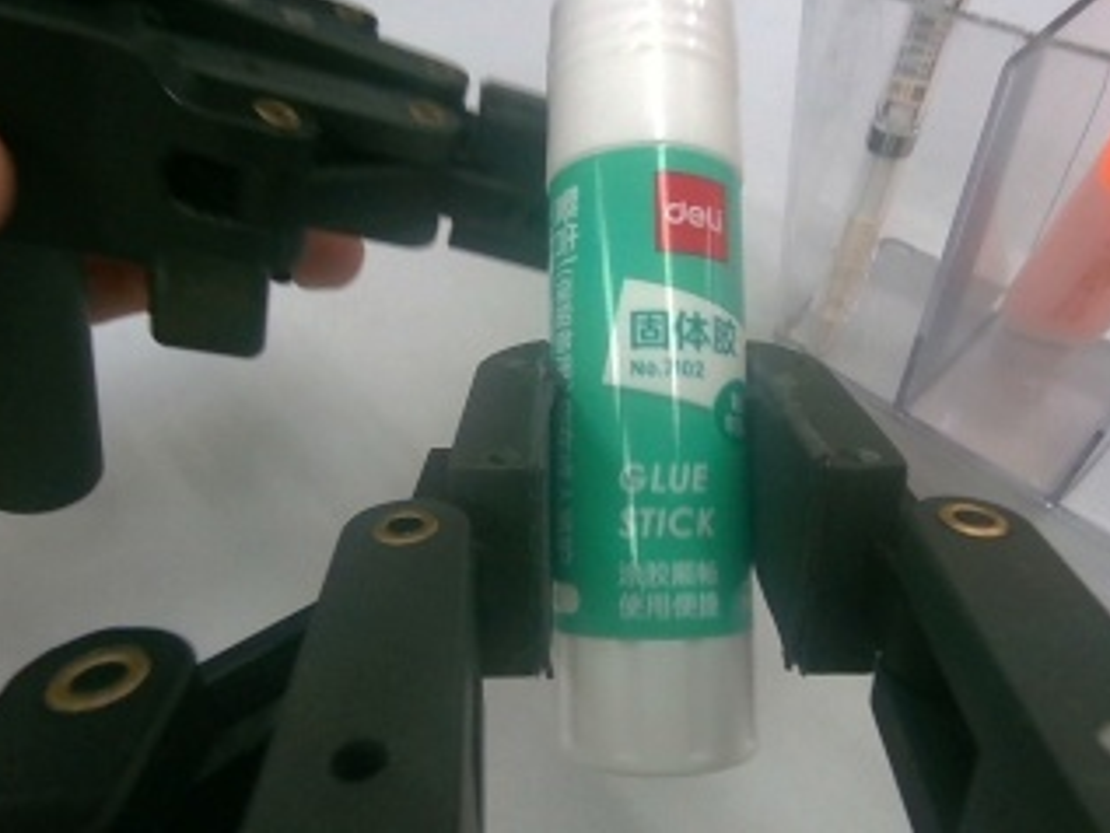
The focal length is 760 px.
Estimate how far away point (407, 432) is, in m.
0.21
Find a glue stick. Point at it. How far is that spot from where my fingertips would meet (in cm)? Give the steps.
Where the fingertips would meet: pixel (650, 457), depth ≈ 11.2 cm
Glue stick: pixel (646, 180), depth ≈ 8.0 cm
Forward = object depth − fingertip depth = 8.0 − 11.2 = -3.2 cm
Right of the fingertips ≈ -0.3 cm
Down from the fingertips ≈ -3.1 cm
Distance = √(forward² + right² + down²) = √((-3.2)² + (-0.3)² + (-3.1)²) = 4.5 cm
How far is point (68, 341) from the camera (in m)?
0.14
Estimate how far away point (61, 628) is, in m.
0.19
